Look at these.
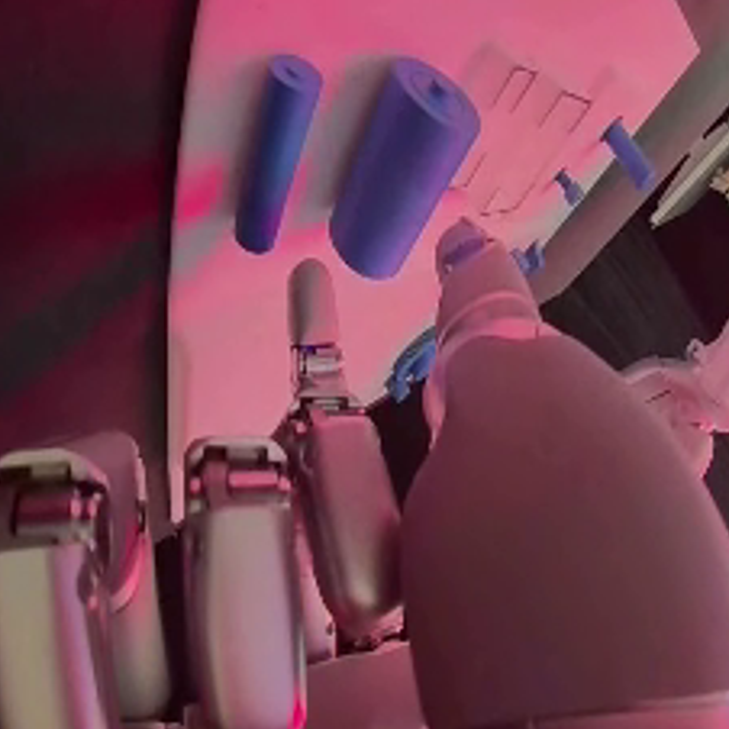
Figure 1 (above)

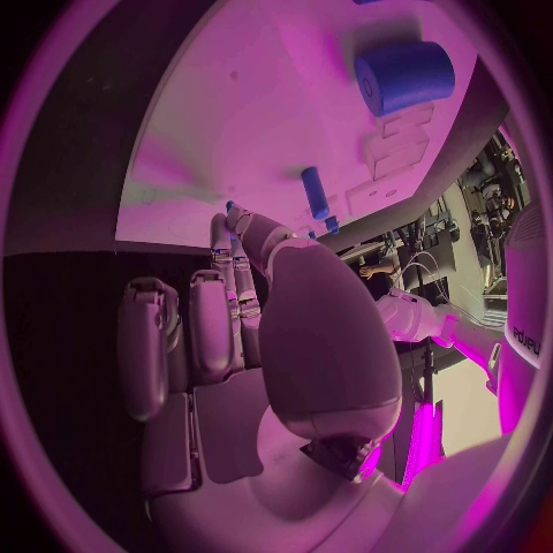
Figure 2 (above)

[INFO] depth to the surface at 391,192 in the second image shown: 8.3in
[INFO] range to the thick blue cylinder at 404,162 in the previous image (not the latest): 4.9in
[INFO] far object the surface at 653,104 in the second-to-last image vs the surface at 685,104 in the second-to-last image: The surface at 685,104 in the second-to-last image
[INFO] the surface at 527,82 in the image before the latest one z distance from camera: 5.8in
